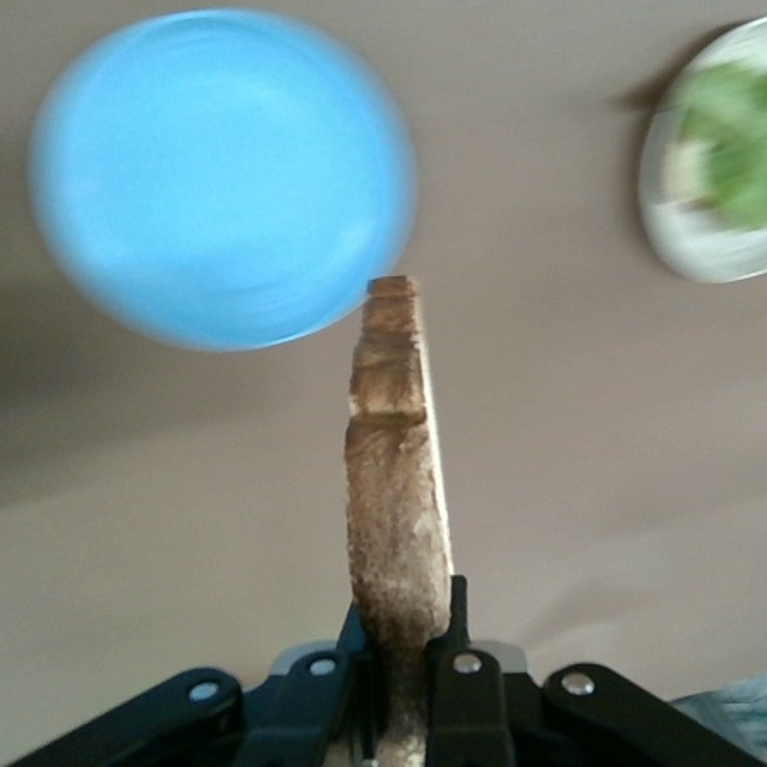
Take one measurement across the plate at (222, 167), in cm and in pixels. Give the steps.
Real size: about 20.0 cm
Edge pixels: (222, 9), (222, 349)
Size in pixels = 349 - 9 = 340 px
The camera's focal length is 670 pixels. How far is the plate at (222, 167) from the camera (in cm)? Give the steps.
Distance from the camera = focal length * real size / size in pixels = 670 * 20.0 / 340 = 39.4 cm
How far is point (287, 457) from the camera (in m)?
0.51
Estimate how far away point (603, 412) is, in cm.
60.1
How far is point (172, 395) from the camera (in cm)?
46.1
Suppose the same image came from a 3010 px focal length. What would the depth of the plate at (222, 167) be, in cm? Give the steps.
Distance from the camera = focal length * real size / size in pixels = 3010 * 20.0 / 340 = 177.1 cm
